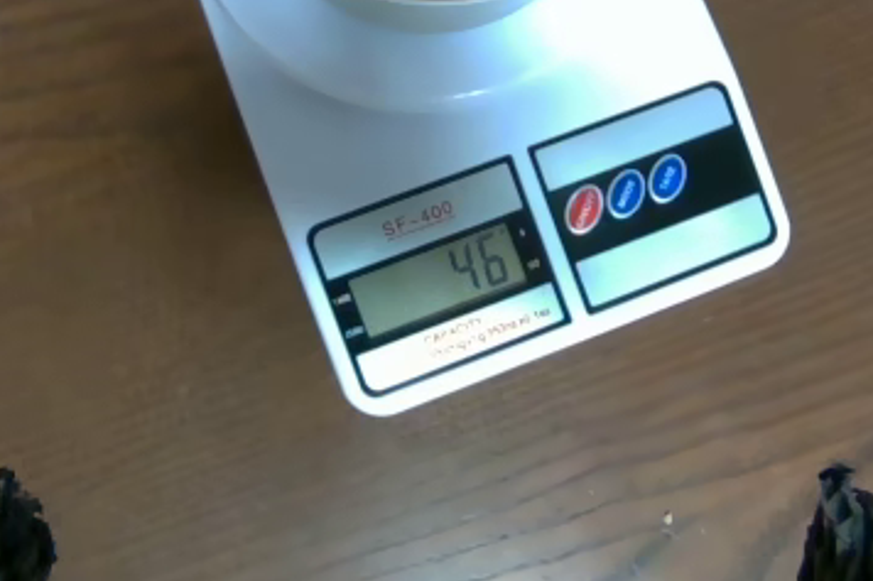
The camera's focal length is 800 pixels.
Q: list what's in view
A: digital scale, white round item on it, wooden surface, dark gripper tips
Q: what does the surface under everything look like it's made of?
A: Wood, with visible grain
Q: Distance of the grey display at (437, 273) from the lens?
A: 248 millimeters
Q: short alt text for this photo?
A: A white SF-400 digital scale reading 46 sits on a brown wooden surface.
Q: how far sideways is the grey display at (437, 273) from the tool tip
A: 2 millimeters to the right
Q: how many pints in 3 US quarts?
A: There are 6 US pints in 3 US quarts.
